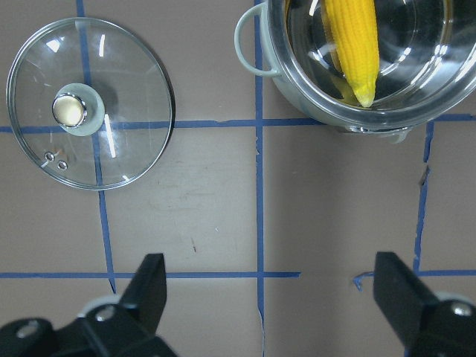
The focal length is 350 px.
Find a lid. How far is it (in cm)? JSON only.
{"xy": [91, 105], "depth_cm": 45.1}
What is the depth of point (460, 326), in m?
0.091
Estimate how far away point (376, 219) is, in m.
0.515
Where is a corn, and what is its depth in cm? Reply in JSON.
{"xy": [351, 18], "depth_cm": 37.0}
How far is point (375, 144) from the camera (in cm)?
49.1
